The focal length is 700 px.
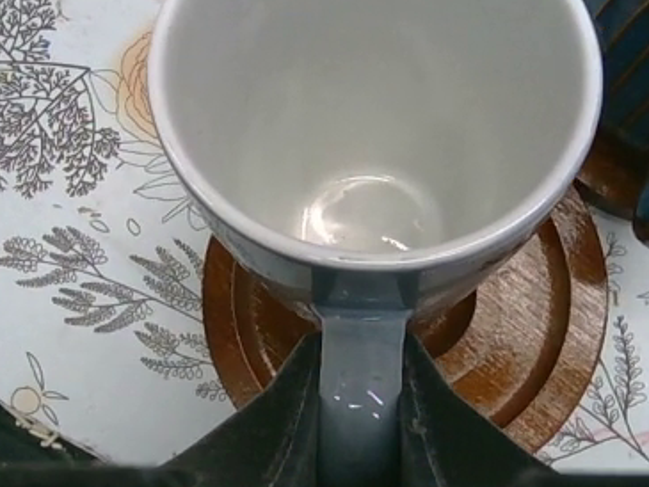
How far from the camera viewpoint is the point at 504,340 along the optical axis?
0.602ft

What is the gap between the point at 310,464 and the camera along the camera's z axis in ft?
0.28

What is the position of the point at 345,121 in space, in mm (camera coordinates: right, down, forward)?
(5, -25, 145)

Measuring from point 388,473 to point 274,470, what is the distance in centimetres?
3.3

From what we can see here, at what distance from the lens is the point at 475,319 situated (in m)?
0.19

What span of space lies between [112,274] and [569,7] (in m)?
0.15

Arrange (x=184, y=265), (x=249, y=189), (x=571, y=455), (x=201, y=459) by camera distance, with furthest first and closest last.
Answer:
(x=184, y=265) → (x=571, y=455) → (x=249, y=189) → (x=201, y=459)

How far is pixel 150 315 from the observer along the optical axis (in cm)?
20.3

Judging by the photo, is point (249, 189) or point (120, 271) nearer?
point (249, 189)

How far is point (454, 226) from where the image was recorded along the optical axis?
14.4 cm

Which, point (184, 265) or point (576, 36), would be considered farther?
point (184, 265)

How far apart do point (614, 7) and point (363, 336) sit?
0.09 metres

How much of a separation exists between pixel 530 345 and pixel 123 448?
116 millimetres

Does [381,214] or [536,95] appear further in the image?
[381,214]

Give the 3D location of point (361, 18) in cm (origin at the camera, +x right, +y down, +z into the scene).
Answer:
(0.7, -4.1, 13.0)

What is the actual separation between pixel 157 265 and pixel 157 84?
108mm

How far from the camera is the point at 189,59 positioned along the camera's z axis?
0.370ft

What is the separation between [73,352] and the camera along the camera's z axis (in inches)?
8.02

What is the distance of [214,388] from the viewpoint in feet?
0.65

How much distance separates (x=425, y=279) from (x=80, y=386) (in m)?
0.14

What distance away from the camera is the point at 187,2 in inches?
4.36

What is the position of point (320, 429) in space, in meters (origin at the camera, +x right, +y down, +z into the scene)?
(0.000, 0.027, 0.102)

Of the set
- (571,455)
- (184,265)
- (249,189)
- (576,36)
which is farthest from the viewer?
(184,265)
